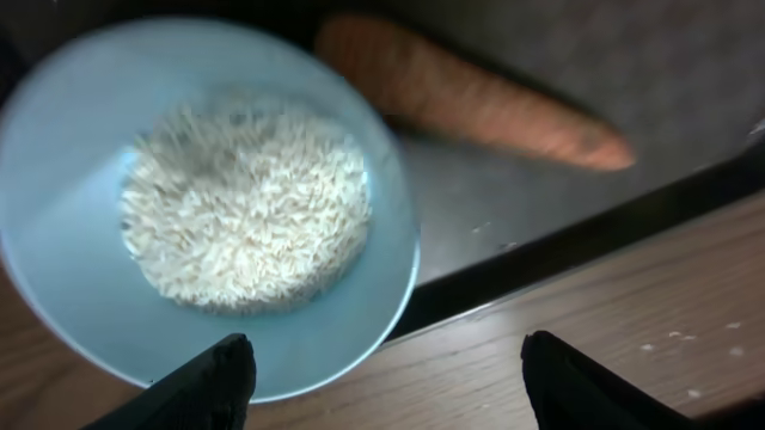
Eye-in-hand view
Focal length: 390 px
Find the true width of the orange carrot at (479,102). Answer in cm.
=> around 2.5 cm
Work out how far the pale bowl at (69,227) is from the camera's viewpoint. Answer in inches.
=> around 5.0 in
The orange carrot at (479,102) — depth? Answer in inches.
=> around 5.6 in
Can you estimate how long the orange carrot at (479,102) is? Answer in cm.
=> around 12.5 cm
